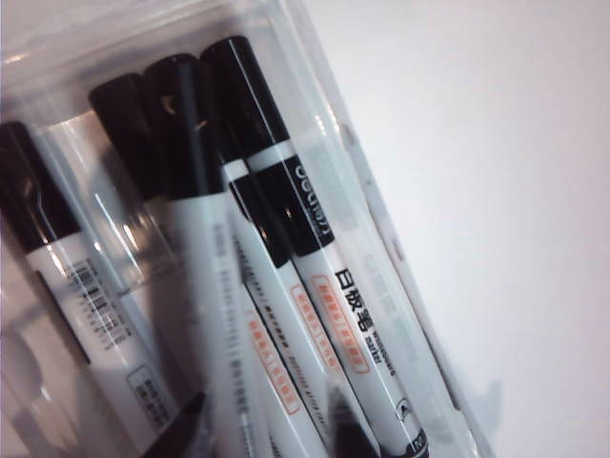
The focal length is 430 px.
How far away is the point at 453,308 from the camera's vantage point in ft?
0.529

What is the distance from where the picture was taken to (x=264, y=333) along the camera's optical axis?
0.128 m

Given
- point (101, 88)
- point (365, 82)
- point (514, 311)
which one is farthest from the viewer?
point (514, 311)

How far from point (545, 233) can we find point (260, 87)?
0.123 metres

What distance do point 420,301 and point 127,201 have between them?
10.4cm

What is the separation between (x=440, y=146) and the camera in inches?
6.14

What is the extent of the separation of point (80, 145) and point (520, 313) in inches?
6.46

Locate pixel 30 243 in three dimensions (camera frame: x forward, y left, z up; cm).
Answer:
(11.0, 7.1, -0.4)

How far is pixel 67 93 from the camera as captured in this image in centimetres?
12.5

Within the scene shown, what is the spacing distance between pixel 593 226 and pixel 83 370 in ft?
0.630

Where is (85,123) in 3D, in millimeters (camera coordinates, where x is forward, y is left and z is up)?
(126, 65, 30)

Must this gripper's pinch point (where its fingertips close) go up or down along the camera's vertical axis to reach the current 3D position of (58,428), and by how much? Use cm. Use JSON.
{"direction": "down", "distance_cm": 2.3}

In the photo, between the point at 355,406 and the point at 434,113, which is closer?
the point at 355,406

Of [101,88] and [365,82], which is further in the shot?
[365,82]

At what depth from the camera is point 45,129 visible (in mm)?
124

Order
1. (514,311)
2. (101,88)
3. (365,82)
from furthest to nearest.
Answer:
(514,311), (365,82), (101,88)

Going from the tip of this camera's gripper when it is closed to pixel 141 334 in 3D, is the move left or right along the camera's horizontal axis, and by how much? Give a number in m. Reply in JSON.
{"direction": "left", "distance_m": 0.038}

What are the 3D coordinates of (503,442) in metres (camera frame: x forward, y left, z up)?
(0.170, -0.076, -0.084)

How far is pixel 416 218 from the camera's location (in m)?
0.155

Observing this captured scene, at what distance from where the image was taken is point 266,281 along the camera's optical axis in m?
0.125

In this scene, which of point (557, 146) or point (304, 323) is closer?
point (304, 323)

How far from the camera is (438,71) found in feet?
0.506

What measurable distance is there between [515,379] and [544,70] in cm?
11.9

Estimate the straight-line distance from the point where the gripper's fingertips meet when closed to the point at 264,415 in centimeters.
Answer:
3.6

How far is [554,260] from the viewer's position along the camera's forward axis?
17.1cm

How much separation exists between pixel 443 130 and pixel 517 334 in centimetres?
8.4

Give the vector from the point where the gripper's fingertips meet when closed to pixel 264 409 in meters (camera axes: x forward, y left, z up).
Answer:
(0.032, 0.005, -0.016)
